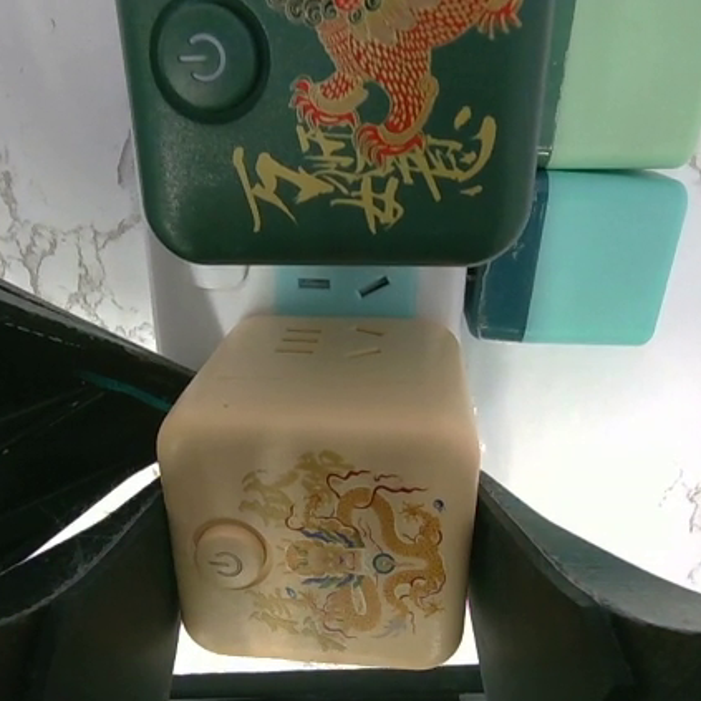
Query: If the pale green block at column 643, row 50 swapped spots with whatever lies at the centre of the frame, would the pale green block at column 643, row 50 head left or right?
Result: Left.
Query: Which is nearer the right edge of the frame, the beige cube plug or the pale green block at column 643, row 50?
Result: The pale green block.
